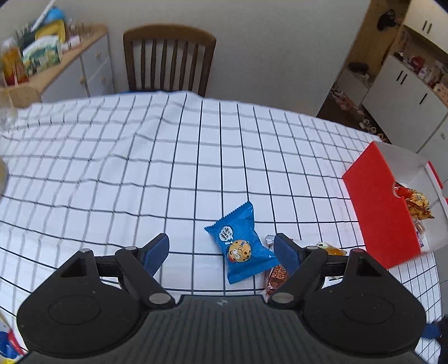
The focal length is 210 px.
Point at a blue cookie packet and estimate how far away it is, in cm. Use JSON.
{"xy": [234, 233], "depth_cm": 23.3}
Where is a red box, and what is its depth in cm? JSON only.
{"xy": [386, 224], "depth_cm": 25.2}
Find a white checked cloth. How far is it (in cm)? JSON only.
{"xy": [108, 173], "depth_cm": 28.8}
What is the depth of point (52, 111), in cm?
34.6
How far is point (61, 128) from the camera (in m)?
0.32
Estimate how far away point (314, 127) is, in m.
0.45
